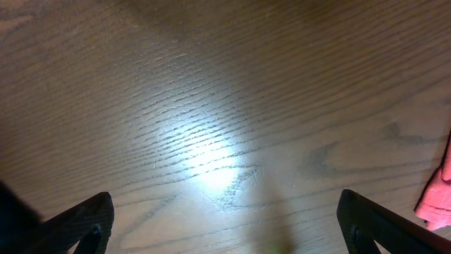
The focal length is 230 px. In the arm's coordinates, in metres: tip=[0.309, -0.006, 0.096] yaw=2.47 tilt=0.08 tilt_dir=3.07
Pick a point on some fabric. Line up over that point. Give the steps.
Fabric: at (433, 211)
Where the gripper would land: (215, 119)
Offset right in the image ~ 0.231 m
Offset up in the image ~ -0.106 m
Image right, in the arm's axes = (cos(yaw), sin(yaw)) = (cos(2.47), sin(2.47)) = (-0.783, 0.622)
Image up, in the arm's axes = (-sin(yaw), cos(yaw)) = (-0.622, -0.783)
Move = offset right * image right + offset up * image up = 0.231 * (-0.783, 0.622) + (-0.106) * (-0.622, -0.783) = (-0.115, 0.227) m
Goal = tip + move = (0.309, -0.006) + (-0.115, 0.227) = (0.194, 0.221) m
Length of the move = sqrt((-0.115)**2 + 0.227**2) = 0.254 m
Lined up before the move (within 0.02 m)? 0.254 >= 0.02, so no
